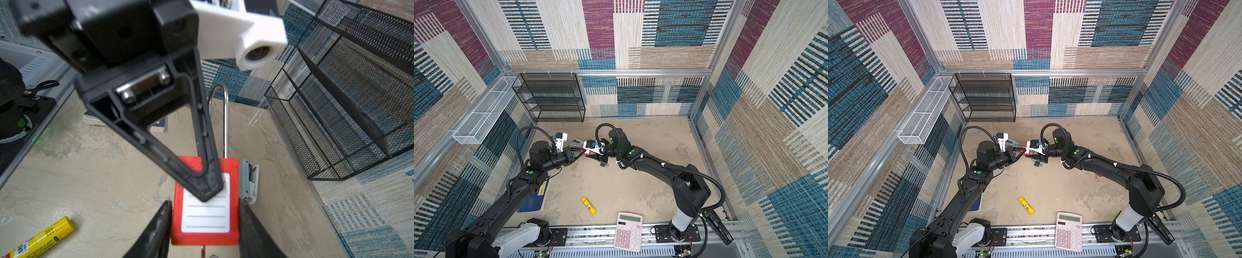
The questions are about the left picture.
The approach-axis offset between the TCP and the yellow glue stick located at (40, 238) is 5.5 centimeters.
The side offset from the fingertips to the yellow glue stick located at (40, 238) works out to 22.5 centimeters left.
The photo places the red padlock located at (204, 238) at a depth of 7.5 centimeters.
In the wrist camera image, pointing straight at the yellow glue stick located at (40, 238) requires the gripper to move down.
